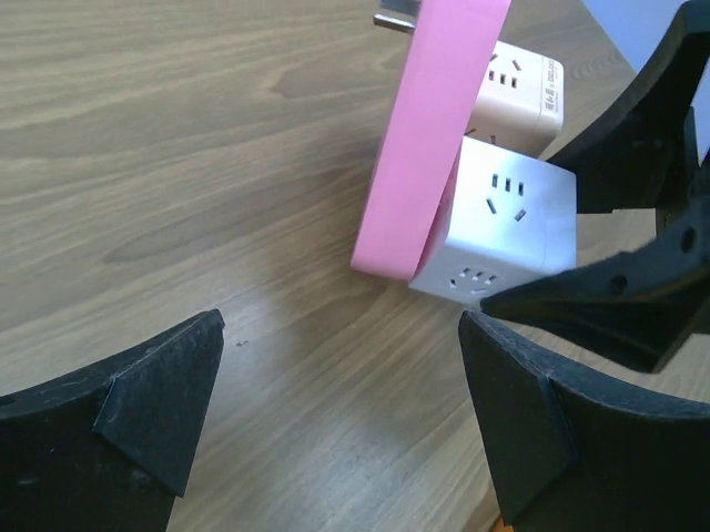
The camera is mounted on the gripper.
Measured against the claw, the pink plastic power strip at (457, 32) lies right.
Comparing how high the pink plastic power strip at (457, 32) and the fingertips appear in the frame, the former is higher.
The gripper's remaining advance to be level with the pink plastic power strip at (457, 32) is 7.0 cm.
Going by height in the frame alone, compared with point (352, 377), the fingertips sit higher.
